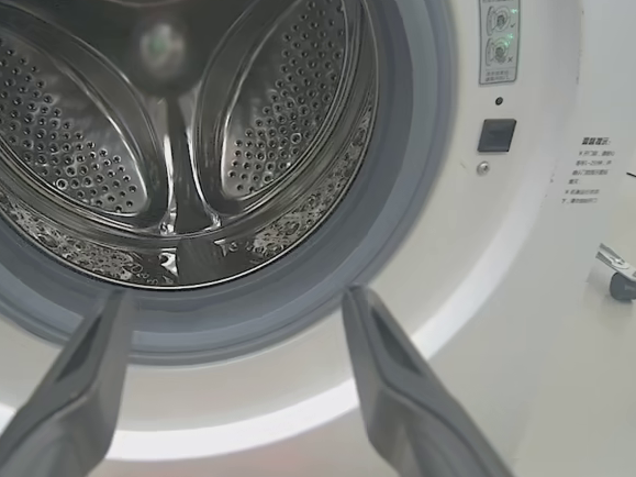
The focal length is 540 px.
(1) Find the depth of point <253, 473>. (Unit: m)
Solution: 0.417 meters, roughly.
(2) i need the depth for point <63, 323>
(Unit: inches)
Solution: Around 12.7 inches.
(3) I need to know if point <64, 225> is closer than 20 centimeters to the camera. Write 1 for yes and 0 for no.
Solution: 0
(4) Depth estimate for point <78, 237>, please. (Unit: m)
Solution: Looks like 0.355 meters.
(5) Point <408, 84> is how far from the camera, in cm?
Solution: The camera is 31.8 centimeters from point <408, 84>.
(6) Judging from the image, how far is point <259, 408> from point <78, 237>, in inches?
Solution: roughly 7.2 inches
